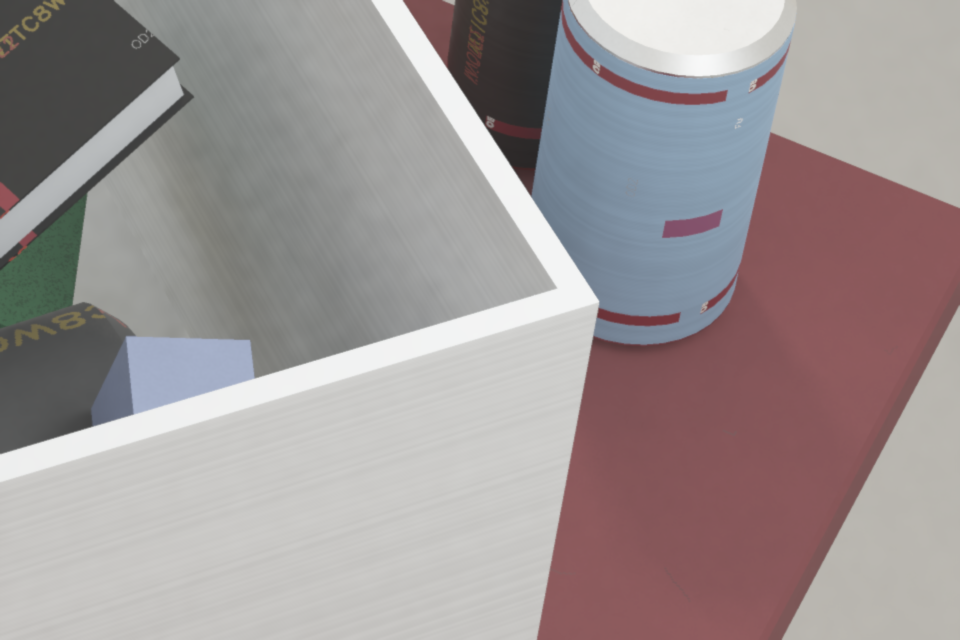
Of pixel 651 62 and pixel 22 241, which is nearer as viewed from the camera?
pixel 22 241

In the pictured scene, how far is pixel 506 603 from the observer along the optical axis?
2.775 feet

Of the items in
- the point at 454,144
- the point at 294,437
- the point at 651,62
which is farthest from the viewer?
the point at 651,62

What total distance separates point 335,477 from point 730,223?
0.282 metres

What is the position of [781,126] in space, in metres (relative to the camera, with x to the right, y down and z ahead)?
(0.174, -0.111, 2.016)

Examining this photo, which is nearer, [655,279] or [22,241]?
[22,241]

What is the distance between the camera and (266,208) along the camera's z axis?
943mm

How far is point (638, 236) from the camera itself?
1.020 metres

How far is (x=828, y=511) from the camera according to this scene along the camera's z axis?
102.5 centimetres

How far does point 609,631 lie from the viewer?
3.241 ft

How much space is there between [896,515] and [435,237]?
1.030 m

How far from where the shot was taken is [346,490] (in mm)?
781

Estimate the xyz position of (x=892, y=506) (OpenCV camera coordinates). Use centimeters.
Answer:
(21.6, 9.8, 183.4)

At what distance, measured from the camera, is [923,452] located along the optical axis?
1861 millimetres

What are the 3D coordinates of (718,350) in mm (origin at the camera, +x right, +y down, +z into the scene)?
(72, 9, 1063)

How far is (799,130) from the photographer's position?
2015 mm

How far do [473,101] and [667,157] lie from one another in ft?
0.363

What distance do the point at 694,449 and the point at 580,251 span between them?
6.8cm

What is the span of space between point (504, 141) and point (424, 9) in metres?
0.079

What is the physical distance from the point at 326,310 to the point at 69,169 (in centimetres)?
10.6

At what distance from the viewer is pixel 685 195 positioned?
3.305 feet

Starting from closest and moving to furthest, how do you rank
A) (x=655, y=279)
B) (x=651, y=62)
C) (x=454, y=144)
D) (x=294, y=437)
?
(x=294, y=437) < (x=454, y=144) < (x=651, y=62) < (x=655, y=279)

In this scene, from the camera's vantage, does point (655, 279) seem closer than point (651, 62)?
No
